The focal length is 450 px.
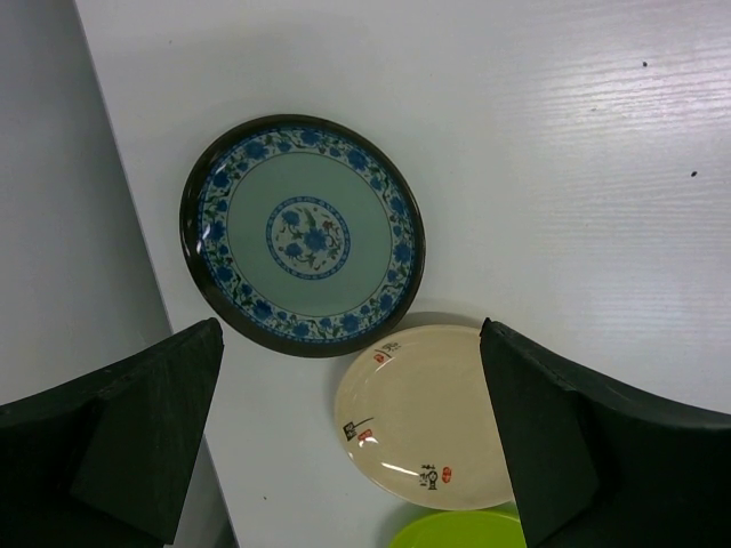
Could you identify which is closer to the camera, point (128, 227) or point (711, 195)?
point (711, 195)

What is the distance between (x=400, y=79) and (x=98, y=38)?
178 mm

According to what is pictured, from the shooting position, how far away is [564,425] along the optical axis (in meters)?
0.09

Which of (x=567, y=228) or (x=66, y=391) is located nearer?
(x=66, y=391)

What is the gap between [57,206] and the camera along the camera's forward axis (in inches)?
11.97

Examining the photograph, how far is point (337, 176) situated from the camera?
0.850 ft

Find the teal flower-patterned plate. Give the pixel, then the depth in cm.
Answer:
(303, 234), 27.8 cm

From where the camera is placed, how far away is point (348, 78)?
0.793 feet

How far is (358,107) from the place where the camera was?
0.809ft

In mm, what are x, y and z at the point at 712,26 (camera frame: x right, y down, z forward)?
(158, -115, 206)

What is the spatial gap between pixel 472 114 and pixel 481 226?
6.2cm

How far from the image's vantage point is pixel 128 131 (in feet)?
0.91

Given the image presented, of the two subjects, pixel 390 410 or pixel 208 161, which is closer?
pixel 208 161

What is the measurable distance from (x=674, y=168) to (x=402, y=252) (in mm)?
149

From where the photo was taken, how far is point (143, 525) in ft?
0.32

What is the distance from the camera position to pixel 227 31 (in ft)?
0.80

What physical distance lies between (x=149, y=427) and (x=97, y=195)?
0.28 metres

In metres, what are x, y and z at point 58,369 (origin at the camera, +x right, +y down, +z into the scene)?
(-0.221, 0.067, 0.314)
